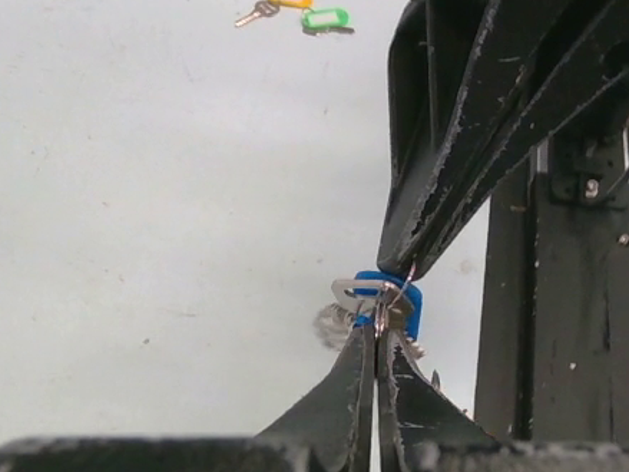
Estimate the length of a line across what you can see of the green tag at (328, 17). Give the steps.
Actual size ≈ 5.1 cm
Endpoints: (301, 19), (348, 17)
Size in pixels = √((348 − 301)² + (19 − 17)²) = 47 px
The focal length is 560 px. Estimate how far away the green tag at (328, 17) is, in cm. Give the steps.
Depth = focal length × actual size / size in pixels = 560 × 5.1 / 47 = 60.8 cm
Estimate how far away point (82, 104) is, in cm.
52.0
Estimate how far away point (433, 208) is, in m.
0.167
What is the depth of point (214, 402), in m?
0.400
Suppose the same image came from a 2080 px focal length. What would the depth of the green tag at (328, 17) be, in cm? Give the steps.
Depth = focal length × actual size / size in pixels = 2080 × 5.1 / 47 = 225.7 cm
